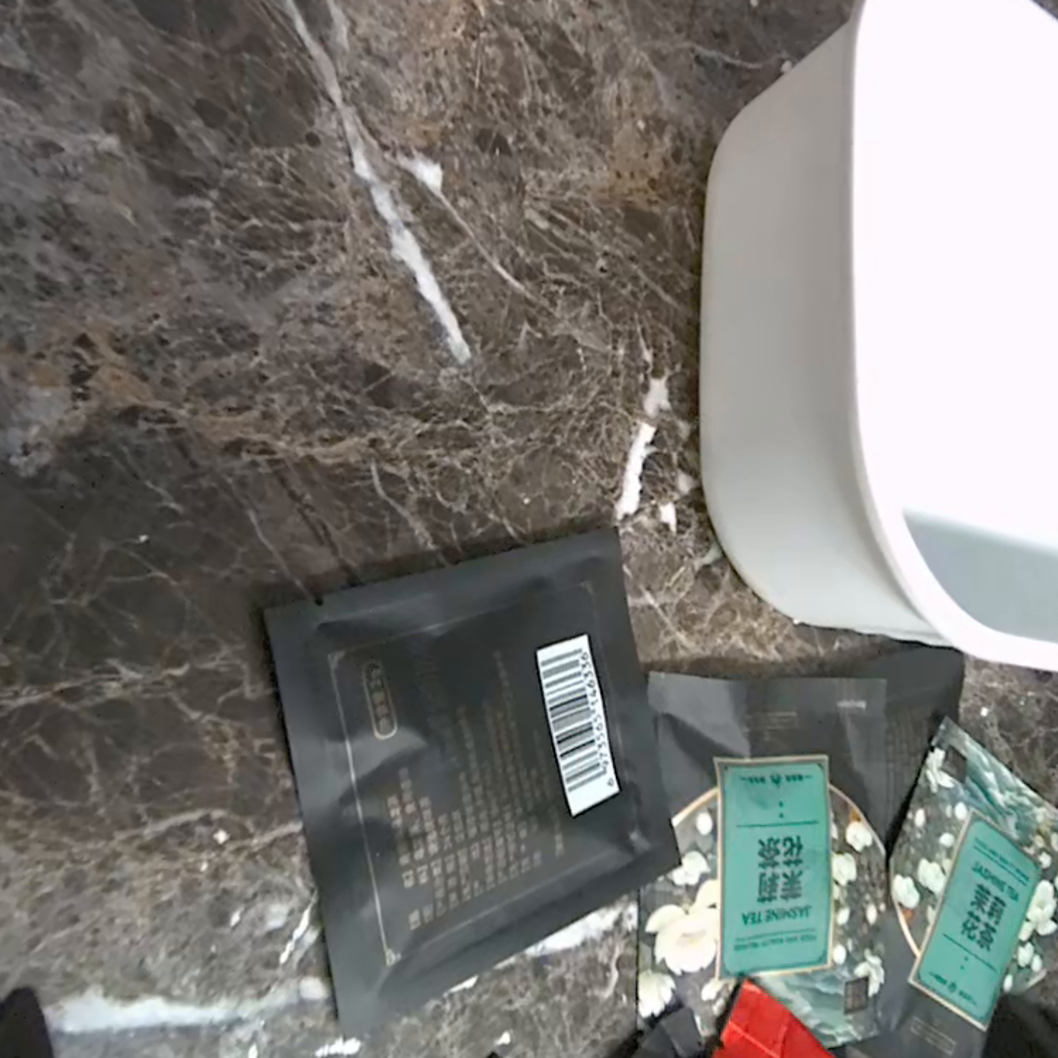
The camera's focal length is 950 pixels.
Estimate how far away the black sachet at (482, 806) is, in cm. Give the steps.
Actual span ≈ 7.9 cm
Opposite edges: (433, 570), (513, 953)
Span in pixels = √((513 − 433)² + (953 − 570)²) = 391 px
Distance = focal length × actual span ÷ span in pixels = 950 × 7.9 ÷ 391 = 19.2 cm
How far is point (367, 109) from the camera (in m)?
0.21
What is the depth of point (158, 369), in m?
0.18
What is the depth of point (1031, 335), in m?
0.34
